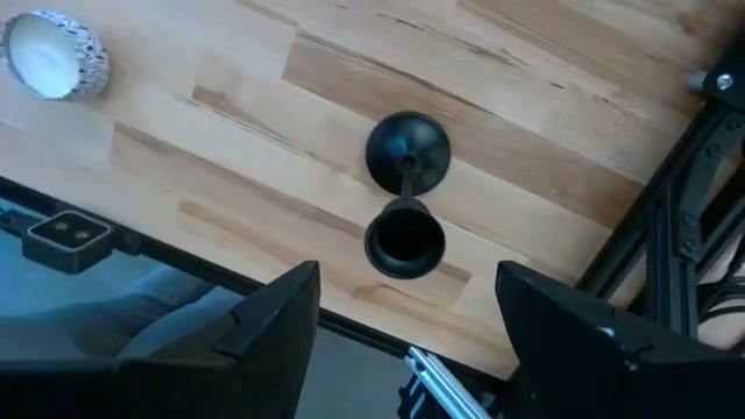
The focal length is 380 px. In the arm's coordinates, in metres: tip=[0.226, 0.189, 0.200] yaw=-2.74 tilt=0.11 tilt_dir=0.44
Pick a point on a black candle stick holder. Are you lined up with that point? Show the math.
Black candle stick holder: at (408, 153)
Going straight down, the gripper lands at: (418, 214)
Error right in the picture ≈ -0.010 m
Error up in the picture ≈ -0.006 m, ignoring height (the point only appears above the landing spot because of the viewpoint)
Picture right, in the arm's axes = (cos(yaw), sin(yaw)) = (cos(-2.74), sin(-2.74)) = (-0.920, -0.391)
Picture up, in the arm's axes = (-sin(yaw), cos(yaw)) = (0.391, -0.920)
Move = error right * picture right + error up * picture up = -0.010 * (-0.920, -0.391) + (-0.006) * (0.391, -0.920) = (0.007, 0.009) m
New position = tip + move = (0.226, 0.189) + (0.007, 0.009) = (0.233, 0.198) m
Length of the move = sqrt(0.007^2 + 0.009^2) = 0.011 m
Lined up (within 0.02 m)? 0.011 < 0.02, so yes
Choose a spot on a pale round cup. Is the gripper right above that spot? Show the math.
Pale round cup: at (52, 48)
Going straight down, the gripper lands at: (418, 214)
Error right in the picture ≈ -0.271 m
Error up in the picture ≈ 0.068 m
Picture right, in the arm's axes = (cos(yaw), sin(yaw)) = (cos(-2.74), sin(-2.74)) = (-0.920, -0.391)
Picture up, in the arm's axes = (-sin(yaw), cos(yaw)) = (0.391, -0.920)
Move = error right * picture right + error up * picture up = -0.271 * (-0.920, -0.391) + 0.068 * (0.391, -0.920) = (0.276, 0.043) m
New position = tip + move = (0.226, 0.189) + (0.276, 0.043) = (0.502, 0.232) m
Length of the move = sqrt(0.276^2 + 0.043^2) = 0.279 m
Lined up (within 0.02 m)? 0.279 >= 0.02, so no
